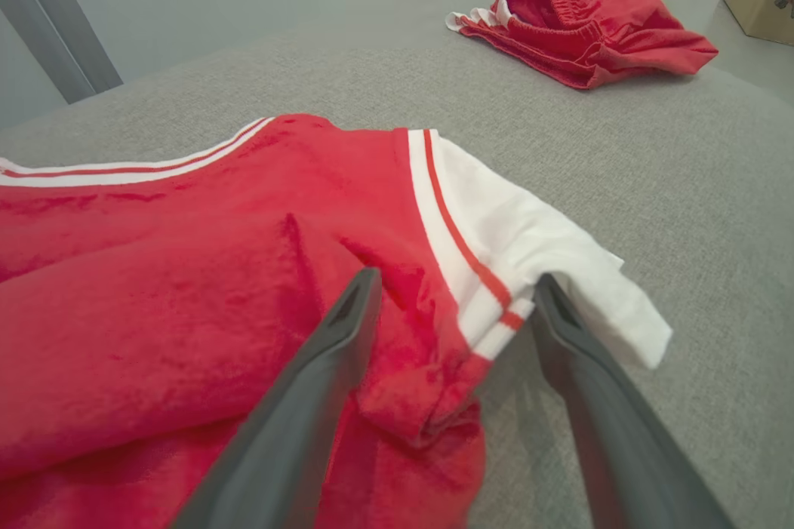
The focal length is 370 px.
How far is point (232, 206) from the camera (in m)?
0.17
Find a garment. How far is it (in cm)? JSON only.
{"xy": [595, 42], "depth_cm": 26.5}
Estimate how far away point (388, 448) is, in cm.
11.2
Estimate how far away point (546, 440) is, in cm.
12.5
